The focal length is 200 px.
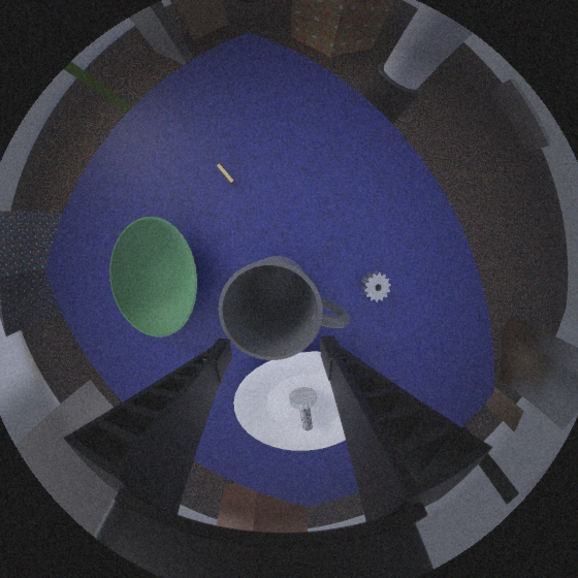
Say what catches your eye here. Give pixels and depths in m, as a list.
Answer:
- bowl (153, 277): 0.231 m
- mug (273, 308): 0.240 m
- bolt (302, 402): 0.232 m
- plate (275, 409): 0.273 m
- gear (371, 285): 0.220 m

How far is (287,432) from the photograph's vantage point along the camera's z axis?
0.921ft

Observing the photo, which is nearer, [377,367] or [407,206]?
[407,206]

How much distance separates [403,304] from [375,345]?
0.230 ft

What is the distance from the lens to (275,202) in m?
0.219

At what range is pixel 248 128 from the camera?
197mm

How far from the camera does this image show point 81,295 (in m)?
0.239

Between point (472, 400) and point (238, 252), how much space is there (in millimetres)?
667

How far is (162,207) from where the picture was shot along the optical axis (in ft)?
0.710

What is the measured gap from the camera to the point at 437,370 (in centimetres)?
27.1

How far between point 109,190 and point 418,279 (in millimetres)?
516

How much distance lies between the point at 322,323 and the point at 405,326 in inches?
7.09

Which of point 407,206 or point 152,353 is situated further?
point 152,353

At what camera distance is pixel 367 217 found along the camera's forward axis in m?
0.223

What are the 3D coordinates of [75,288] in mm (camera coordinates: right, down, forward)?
(-448, -1, 236)

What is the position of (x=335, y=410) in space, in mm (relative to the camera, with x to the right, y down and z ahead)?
(78, 200, 276)

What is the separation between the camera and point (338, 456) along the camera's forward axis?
0.314 m

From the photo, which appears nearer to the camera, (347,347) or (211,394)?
(211,394)
